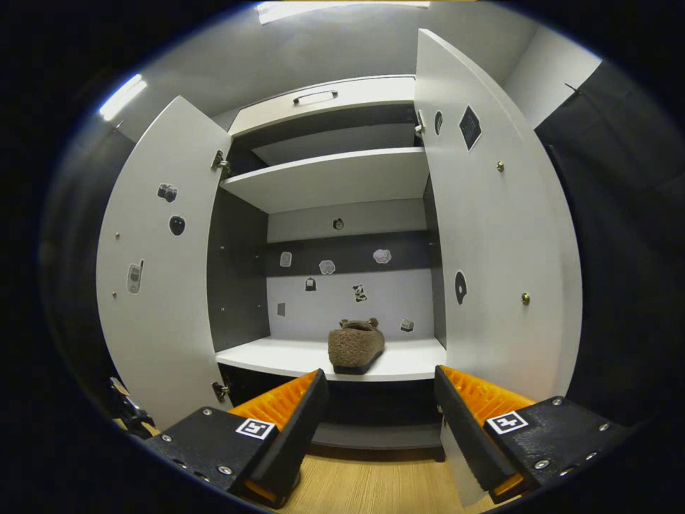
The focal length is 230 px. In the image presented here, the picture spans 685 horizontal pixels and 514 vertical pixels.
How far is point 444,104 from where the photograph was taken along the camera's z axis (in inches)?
7.83

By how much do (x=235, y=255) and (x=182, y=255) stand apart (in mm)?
199

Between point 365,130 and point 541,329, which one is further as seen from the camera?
point 365,130

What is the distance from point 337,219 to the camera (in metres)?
0.70

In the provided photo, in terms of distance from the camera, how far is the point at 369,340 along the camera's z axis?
379 millimetres

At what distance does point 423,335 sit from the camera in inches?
23.19

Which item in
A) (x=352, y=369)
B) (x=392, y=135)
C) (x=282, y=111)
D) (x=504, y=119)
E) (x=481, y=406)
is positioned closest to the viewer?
(x=481, y=406)

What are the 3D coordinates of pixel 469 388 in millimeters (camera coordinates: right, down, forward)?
(71, 87, 95)

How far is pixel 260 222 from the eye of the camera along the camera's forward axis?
68.6 centimetres

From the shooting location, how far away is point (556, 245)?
0.07 m

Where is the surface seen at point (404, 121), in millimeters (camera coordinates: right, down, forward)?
(140, -389, 464)

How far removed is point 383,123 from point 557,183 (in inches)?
20.91

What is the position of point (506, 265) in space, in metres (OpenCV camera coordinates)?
(0.113, 0.007, 0.128)

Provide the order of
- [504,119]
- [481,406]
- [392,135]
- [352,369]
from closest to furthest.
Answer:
[481,406] → [504,119] → [352,369] → [392,135]

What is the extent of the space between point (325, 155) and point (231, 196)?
312 mm

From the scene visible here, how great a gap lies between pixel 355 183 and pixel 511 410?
570 mm

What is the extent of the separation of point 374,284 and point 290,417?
57.3 centimetres

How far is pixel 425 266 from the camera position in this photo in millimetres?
616

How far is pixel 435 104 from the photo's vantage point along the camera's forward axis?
23.7cm

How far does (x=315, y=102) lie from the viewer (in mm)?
436

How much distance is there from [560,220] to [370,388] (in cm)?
68.7

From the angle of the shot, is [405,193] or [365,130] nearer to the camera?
[365,130]

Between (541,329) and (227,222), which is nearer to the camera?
(541,329)
